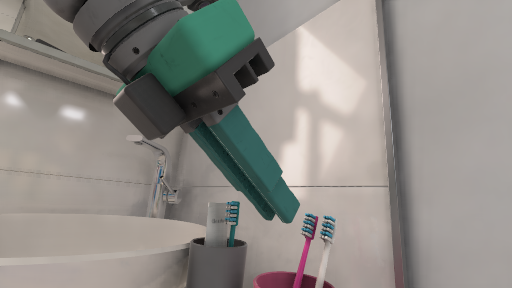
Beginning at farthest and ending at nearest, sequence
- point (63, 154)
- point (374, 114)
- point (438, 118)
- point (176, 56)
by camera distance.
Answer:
point (63, 154) → point (374, 114) → point (438, 118) → point (176, 56)

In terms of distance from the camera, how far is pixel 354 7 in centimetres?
36.3

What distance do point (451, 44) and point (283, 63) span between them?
0.267 m

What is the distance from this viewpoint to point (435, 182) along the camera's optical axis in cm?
24.6

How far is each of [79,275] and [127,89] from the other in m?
0.166

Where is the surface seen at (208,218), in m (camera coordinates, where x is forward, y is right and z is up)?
(0.263, -0.055, -0.086)

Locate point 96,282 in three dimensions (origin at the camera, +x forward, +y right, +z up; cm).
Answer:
(19.6, -13.7, -11.9)

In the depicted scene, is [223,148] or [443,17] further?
[443,17]

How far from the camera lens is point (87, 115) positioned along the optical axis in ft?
1.999

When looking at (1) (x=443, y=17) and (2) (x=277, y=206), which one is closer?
(2) (x=277, y=206)

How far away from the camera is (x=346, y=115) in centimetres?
33.2

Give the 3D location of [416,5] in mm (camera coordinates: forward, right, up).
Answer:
(301, 213, 183)

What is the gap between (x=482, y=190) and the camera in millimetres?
218

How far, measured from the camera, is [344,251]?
292mm

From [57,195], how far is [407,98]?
74.0cm

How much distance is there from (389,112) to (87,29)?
0.306 meters

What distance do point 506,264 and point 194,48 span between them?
0.990 feet

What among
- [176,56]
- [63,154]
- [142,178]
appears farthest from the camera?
[142,178]

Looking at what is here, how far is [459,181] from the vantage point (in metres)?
0.231

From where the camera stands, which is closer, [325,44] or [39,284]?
[39,284]

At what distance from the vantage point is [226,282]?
0.771ft

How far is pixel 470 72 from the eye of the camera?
24.4 centimetres

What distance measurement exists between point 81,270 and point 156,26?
0.199 meters
